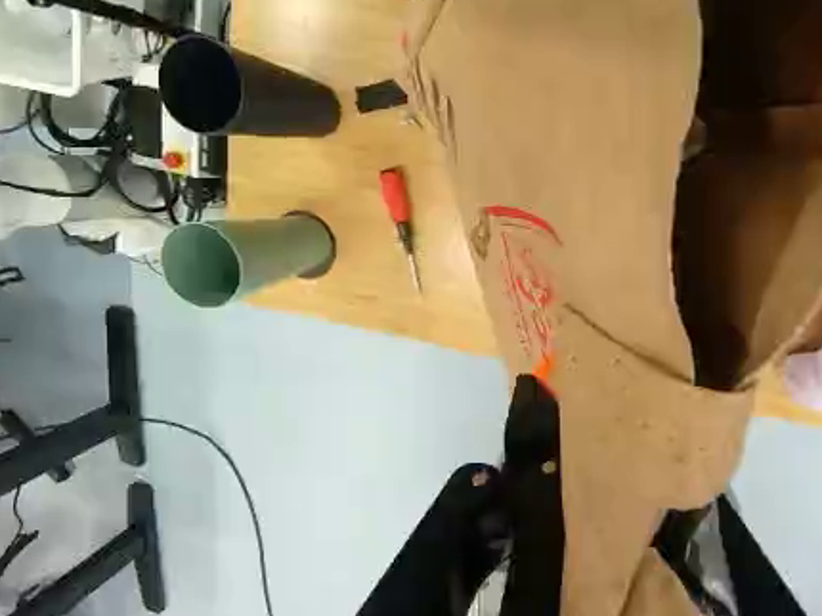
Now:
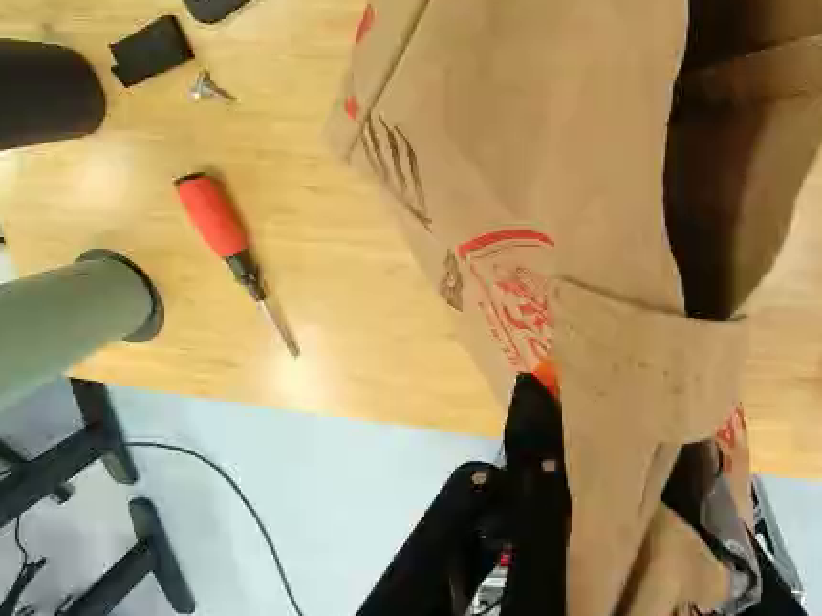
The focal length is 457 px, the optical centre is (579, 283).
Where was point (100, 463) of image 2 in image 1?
[112, 443]
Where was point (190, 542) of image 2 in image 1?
[179, 532]
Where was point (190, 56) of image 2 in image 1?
[407, 101]
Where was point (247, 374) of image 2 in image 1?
[382, 307]
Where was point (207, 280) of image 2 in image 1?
[374, 239]
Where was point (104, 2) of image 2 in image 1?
[359, 63]
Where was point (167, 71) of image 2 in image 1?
[389, 107]
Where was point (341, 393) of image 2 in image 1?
[446, 326]
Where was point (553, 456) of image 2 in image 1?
on the gripper
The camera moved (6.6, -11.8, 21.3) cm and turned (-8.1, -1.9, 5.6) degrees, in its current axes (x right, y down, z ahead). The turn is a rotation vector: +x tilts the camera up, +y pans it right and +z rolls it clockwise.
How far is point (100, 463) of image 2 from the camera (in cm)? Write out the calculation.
Same point in image 1: (112, 443)
Lens distortion: too large to triangulate
Depth ~ 153.8 cm
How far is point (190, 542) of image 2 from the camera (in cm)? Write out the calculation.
Same point in image 1: (179, 532)
Lens distortion: too large to triangulate
Depth ~ 161.9 cm
